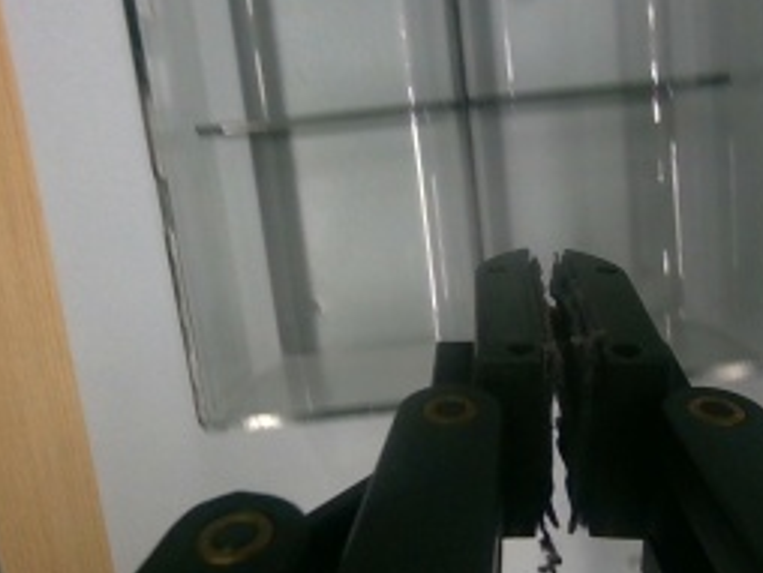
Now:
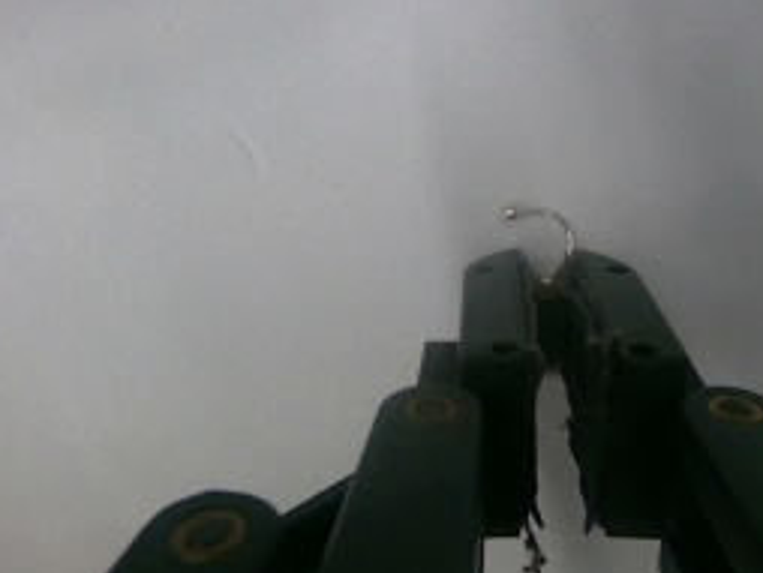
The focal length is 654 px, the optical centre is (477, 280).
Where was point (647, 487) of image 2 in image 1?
on the gripper
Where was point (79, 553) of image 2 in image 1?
out of view
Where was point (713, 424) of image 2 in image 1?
on the gripper
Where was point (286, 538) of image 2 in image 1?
on the gripper
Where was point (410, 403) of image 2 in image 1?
on the gripper
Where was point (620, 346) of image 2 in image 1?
on the gripper
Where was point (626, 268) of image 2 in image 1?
on the gripper
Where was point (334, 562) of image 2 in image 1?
on the gripper
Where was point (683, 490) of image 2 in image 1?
on the gripper
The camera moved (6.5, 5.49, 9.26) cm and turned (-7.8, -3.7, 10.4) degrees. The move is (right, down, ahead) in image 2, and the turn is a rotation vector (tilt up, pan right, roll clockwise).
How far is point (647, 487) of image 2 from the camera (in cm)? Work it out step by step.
In image 1: it moves with the camera, so can't triangulate
Depth by eye ~ 7.7 cm
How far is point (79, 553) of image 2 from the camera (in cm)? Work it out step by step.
In image 1: out of view, so can't triangulate
Depth by eye ~ 12.3 cm
